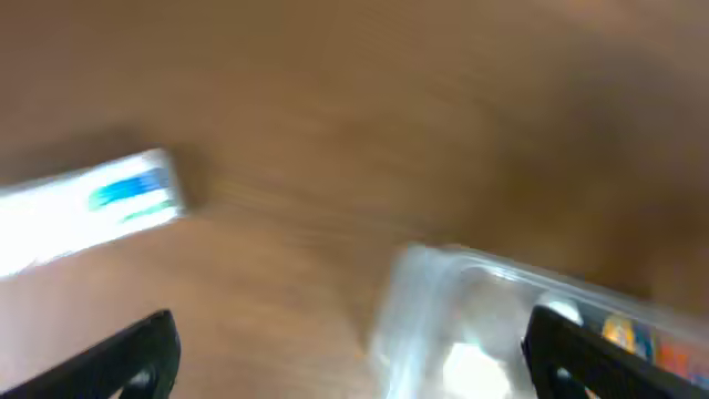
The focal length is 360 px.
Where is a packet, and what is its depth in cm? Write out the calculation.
Location: (100, 211)
Opposite edges: (72, 172), (94, 245)
Size in the image = sqrt((94 - 72)^2 + (245 - 172)^2) = 76 px
True size ≈ 5.0 cm
Depth = focal length * true size / size in the image = 360 * 5.0 / 76 = 23.7 cm
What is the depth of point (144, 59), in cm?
26.3
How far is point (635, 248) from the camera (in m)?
0.361
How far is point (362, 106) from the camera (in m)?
0.298
